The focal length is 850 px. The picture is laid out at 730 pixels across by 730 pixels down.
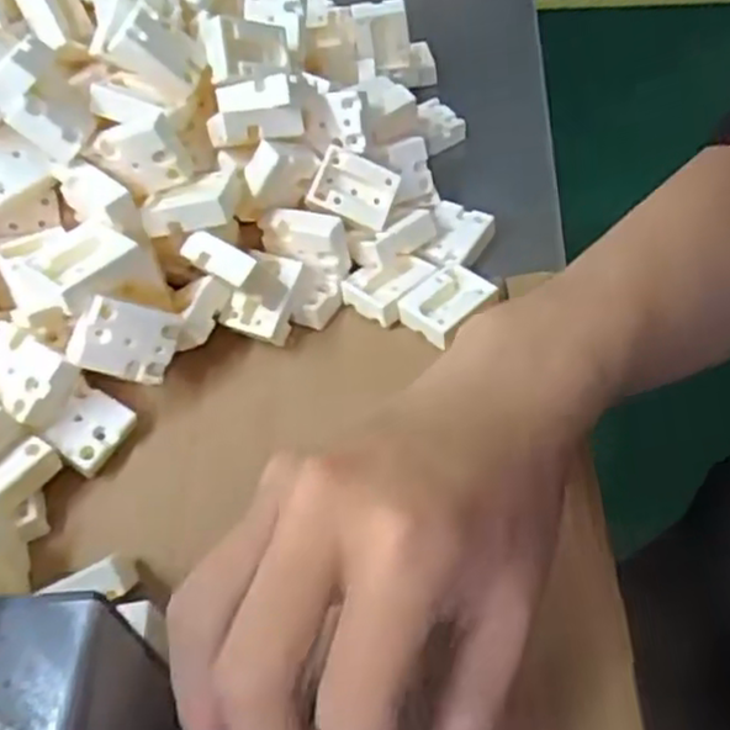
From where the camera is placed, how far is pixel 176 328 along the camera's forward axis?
0.35 m

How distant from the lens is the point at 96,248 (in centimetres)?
33.8

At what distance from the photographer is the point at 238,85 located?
365mm

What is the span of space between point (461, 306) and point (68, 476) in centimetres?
17.1

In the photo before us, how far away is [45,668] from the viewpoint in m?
0.22

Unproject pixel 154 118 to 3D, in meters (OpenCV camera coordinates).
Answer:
(-0.086, -0.103, 0.355)

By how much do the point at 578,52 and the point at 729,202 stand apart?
1631 millimetres

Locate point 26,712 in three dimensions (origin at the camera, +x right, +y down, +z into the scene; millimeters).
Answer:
(-78, 80, 215)

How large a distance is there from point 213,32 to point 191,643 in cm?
26.0

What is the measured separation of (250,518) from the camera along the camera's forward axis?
229 mm

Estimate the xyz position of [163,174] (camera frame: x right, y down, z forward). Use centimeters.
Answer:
(-8.2, -8.0, 35.6)

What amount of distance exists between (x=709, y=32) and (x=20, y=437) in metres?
1.94

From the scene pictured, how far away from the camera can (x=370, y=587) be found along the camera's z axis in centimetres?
19.9

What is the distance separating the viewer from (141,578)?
0.32m

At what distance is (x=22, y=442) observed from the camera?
0.33 meters

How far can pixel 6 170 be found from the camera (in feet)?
1.14
